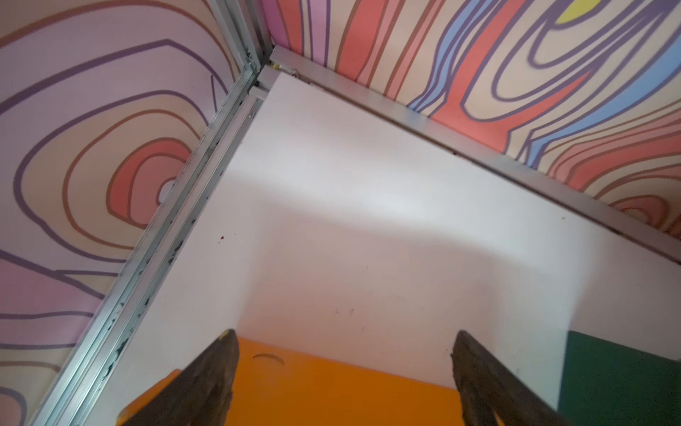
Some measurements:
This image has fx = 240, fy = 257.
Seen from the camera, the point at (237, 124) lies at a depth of 29 cm.
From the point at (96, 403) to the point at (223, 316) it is 12 cm.
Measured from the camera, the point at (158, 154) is 25 cm away.
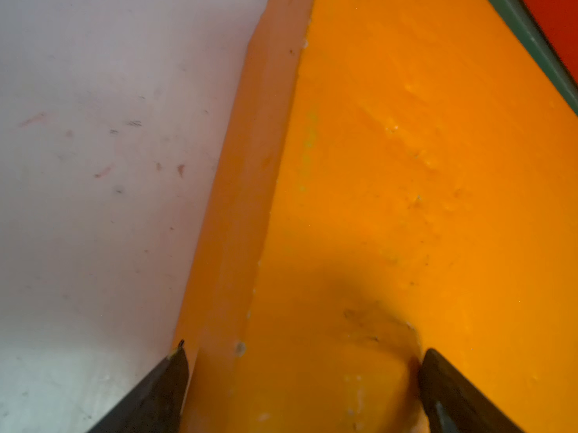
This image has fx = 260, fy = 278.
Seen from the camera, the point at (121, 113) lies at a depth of 16 cm.
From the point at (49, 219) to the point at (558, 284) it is 28 cm.
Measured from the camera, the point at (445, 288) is 10 cm away.
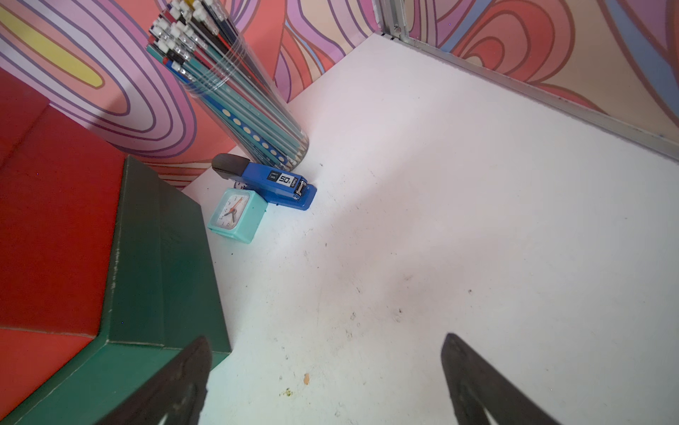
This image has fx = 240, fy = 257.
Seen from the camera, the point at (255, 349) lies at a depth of 24 cm.
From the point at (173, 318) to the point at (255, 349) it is 8 cm.
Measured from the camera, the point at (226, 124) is 28 cm away.
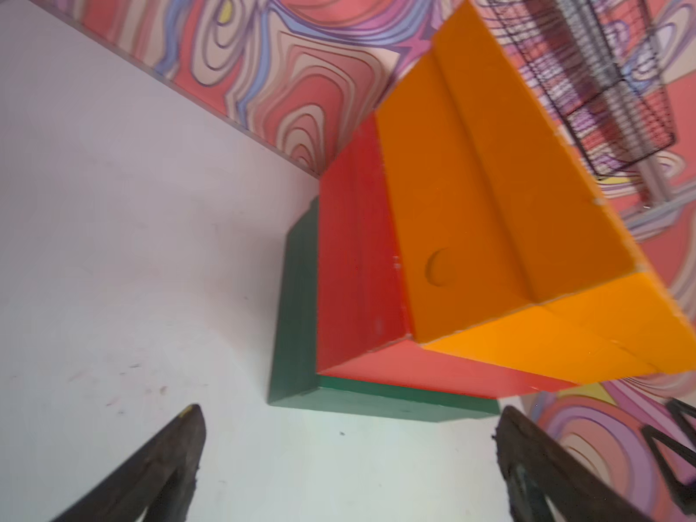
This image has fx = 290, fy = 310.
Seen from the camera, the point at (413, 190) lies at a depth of 23 cm.
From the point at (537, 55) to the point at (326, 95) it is 35 cm.
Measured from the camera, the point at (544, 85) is 51 cm away.
